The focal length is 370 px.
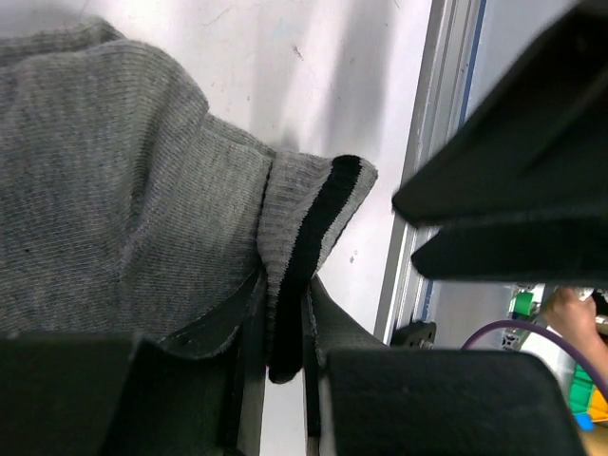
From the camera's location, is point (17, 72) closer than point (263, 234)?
Yes

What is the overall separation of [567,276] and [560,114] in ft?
0.20

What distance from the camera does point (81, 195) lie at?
0.291ft

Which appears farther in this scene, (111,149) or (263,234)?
(263,234)

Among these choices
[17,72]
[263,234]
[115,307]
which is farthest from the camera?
[263,234]

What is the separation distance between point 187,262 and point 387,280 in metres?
0.17

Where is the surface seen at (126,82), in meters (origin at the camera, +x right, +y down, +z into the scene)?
(-0.042, -0.035, 0.088)

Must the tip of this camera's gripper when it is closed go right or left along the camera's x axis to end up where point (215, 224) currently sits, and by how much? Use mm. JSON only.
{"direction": "left", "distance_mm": 23}

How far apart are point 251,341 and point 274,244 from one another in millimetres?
48

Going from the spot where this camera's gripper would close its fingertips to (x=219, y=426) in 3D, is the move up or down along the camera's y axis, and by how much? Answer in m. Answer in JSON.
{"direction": "down", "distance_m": 0.017}

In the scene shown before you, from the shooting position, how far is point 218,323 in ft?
0.29

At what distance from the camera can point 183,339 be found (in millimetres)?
75

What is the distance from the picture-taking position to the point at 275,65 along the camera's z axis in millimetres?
143

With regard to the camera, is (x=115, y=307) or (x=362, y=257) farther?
(x=362, y=257)

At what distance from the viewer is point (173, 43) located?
0.11 m

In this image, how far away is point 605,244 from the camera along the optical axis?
0.450ft

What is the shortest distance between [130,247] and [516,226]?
0.474ft

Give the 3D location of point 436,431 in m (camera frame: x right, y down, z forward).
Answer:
(0.011, 0.016, 0.030)

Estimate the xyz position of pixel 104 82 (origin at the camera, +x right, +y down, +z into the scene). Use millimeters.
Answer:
(-46, -34, 85)

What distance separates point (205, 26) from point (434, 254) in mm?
123

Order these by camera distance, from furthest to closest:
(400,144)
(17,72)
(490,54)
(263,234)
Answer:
(490,54) → (400,144) → (263,234) → (17,72)

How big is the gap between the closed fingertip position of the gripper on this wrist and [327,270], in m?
0.05

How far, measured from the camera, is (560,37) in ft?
0.37

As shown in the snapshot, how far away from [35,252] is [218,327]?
0.05 metres

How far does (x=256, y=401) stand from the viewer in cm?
9.7

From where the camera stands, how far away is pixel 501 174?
11.2cm

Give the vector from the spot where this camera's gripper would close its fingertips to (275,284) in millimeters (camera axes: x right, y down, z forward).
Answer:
(-3, 0, -27)
